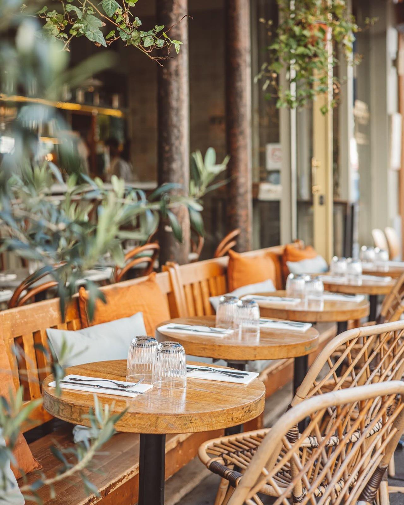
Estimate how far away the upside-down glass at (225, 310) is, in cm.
265.8
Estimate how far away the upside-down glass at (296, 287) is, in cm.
339.3
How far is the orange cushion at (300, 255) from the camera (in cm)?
503.1
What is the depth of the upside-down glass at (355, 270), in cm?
419.5
